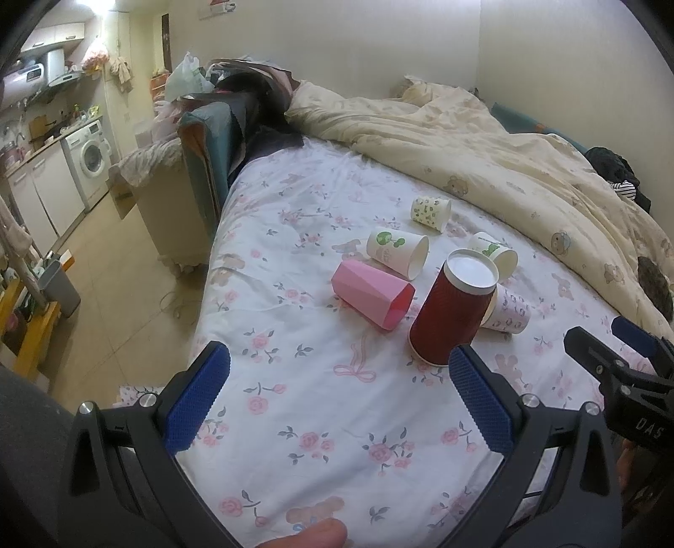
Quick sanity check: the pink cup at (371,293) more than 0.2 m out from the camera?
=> Yes.
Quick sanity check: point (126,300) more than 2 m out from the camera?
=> No.
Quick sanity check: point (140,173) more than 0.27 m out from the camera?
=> Yes.
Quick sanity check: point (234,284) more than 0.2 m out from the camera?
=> Yes.
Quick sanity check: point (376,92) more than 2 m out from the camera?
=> No.
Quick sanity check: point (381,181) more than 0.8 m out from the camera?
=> No.
